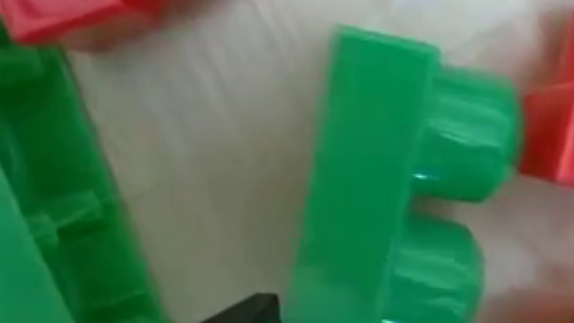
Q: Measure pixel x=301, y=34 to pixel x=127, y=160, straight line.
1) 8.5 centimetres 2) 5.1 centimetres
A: 2)
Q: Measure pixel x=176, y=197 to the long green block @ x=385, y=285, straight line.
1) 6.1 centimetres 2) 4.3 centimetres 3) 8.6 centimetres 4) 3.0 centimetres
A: 1)
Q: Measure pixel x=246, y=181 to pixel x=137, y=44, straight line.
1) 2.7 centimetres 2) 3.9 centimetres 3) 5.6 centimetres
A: 2)
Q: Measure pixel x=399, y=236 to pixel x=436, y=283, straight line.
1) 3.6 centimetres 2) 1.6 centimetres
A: 2)
